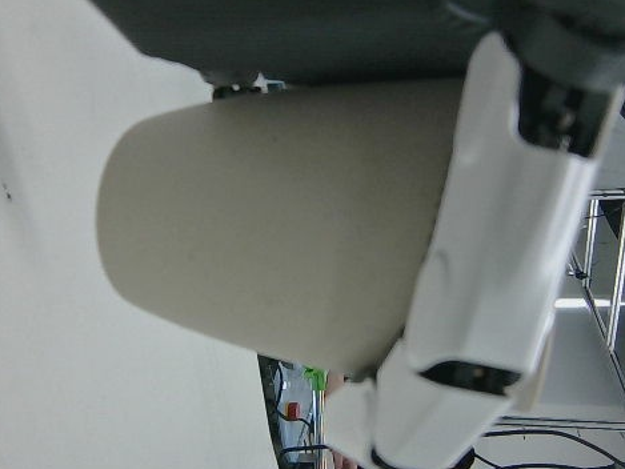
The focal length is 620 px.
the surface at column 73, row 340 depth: 0.37m
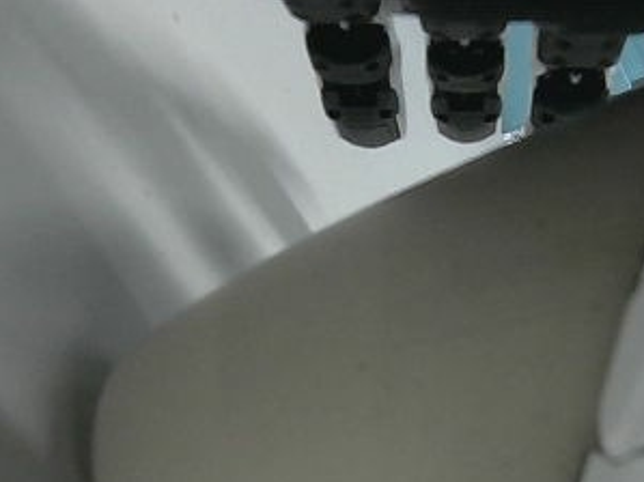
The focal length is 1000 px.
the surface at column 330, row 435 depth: 0.12m
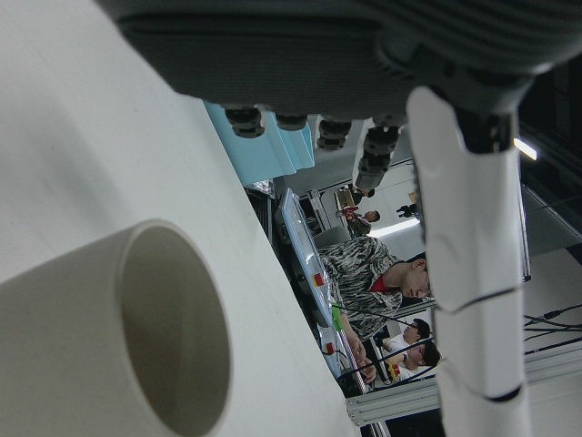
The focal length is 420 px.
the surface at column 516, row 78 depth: 0.07m
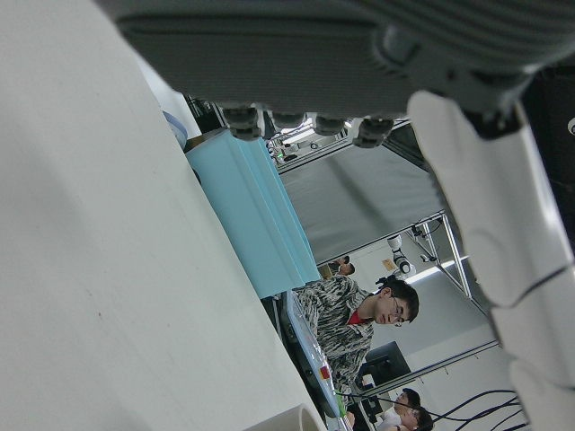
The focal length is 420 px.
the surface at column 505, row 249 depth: 0.08m
